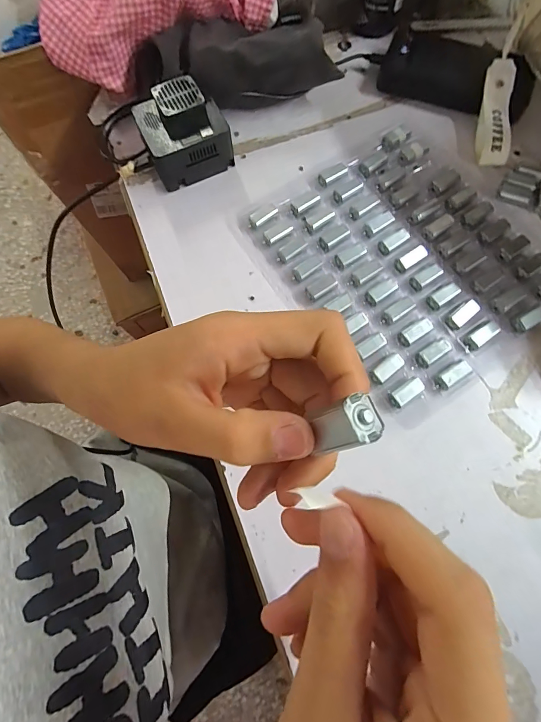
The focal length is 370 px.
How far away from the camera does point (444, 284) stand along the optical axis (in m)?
0.33

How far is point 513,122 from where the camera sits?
1.281 feet

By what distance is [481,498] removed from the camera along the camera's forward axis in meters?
0.29

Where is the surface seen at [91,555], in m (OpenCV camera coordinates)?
(-0.102, 0.111, 0.212)

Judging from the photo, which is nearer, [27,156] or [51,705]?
[51,705]

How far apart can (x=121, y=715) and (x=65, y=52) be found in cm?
52.9

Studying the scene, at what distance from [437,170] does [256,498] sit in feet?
1.25

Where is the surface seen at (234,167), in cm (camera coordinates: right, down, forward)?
(-3.8, -20.3, 38.8)

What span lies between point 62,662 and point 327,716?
0.494 ft

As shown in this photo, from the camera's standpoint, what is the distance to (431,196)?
36.4cm

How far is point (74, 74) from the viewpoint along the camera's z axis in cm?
38.1

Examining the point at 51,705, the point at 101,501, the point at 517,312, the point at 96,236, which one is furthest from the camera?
the point at 96,236

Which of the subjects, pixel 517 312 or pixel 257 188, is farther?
pixel 257 188

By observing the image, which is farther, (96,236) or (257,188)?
(96,236)

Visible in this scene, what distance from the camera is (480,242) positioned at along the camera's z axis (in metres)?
0.35

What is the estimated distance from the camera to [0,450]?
0.669ft

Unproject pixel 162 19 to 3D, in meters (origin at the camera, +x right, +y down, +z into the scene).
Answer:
(-0.103, -0.327, 0.355)

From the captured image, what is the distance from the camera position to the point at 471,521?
28.6cm

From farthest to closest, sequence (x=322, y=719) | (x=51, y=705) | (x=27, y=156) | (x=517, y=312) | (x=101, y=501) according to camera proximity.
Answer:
(x=27, y=156) > (x=517, y=312) > (x=101, y=501) > (x=51, y=705) > (x=322, y=719)

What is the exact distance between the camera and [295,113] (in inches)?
16.10

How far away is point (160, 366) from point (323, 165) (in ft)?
1.08

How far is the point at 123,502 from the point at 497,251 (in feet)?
1.25
